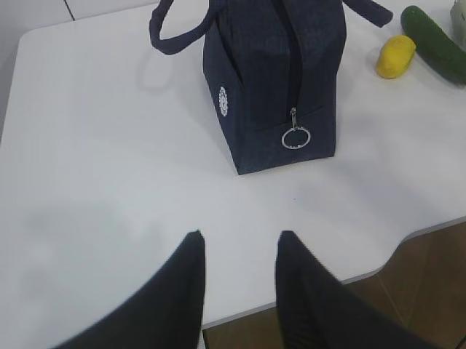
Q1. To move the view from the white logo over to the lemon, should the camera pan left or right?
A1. right

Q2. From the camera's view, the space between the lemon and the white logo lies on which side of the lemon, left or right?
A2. left

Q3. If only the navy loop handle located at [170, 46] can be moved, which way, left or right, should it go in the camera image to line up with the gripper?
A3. right

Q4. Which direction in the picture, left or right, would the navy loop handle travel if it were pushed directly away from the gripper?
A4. left

